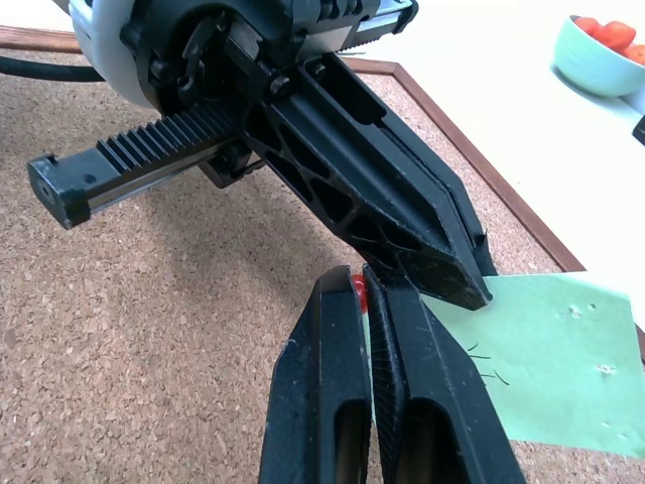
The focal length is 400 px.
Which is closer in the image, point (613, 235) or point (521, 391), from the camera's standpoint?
point (521, 391)

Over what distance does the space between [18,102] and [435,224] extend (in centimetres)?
19.0

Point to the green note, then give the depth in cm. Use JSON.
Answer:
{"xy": [534, 363], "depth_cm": 9.8}

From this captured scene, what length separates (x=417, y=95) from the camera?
12.03 inches

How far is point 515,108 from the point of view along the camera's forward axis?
38.1cm

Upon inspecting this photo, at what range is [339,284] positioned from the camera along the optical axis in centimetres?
8.7

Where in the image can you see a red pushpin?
(358, 290)

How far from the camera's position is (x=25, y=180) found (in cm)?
15.1

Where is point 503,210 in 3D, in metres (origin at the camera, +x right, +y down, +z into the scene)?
(0.116, -0.020, 0.245)

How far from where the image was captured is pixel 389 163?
97 mm

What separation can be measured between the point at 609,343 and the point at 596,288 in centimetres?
1.4

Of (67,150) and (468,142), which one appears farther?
(468,142)

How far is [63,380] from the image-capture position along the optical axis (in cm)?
11.4

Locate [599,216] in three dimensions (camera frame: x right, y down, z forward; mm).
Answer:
(216, -20, 299)

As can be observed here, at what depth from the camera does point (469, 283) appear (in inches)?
3.96

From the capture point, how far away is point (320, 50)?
10.7cm

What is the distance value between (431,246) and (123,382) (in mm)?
98

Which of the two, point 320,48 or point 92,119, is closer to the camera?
point 320,48

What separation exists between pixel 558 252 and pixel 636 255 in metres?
0.098
